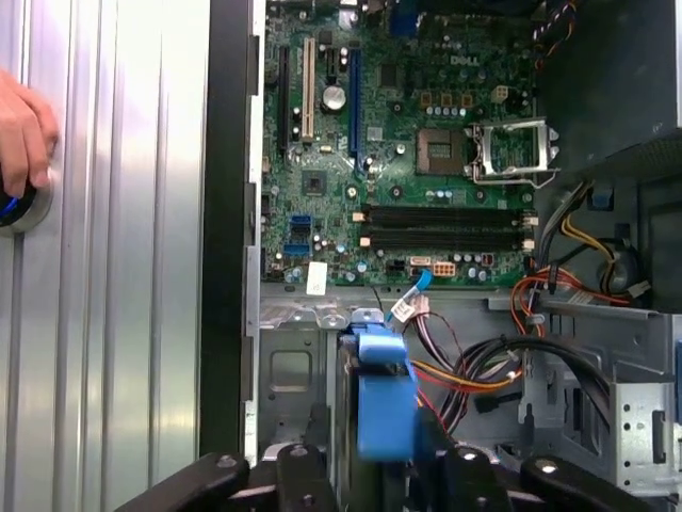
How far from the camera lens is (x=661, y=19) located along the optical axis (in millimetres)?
250

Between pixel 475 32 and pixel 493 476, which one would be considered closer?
pixel 493 476

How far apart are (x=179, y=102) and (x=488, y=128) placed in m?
0.277

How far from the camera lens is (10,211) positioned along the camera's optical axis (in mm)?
340

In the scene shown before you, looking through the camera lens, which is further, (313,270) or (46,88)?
(46,88)

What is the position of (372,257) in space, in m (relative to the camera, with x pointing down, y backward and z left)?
(-0.004, -0.365, -0.027)

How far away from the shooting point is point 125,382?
0.366m

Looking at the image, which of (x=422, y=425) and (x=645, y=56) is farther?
(x=645, y=56)

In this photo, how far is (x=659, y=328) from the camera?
0.781 ft

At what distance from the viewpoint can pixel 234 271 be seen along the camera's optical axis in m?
0.203

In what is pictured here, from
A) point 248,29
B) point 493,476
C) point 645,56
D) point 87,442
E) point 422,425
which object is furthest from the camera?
point 87,442

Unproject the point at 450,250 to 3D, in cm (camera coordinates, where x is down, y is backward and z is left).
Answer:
(-1.0, -36.8, -9.5)

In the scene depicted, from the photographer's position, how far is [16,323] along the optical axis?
36.0 cm

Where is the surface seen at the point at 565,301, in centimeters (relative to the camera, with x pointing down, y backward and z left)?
(3.1, -33.1, -17.7)

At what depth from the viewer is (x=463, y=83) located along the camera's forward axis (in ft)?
1.237

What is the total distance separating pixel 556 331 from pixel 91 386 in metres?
0.395

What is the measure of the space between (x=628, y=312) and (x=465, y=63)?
0.825 feet

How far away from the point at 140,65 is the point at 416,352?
35.6 centimetres

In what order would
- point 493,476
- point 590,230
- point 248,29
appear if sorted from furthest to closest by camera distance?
point 590,230, point 248,29, point 493,476

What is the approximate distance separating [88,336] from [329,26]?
34.6cm

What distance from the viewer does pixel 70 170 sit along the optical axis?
0.370 metres

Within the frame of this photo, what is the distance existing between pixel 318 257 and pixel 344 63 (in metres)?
0.172

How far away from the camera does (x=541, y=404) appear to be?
1.078 ft
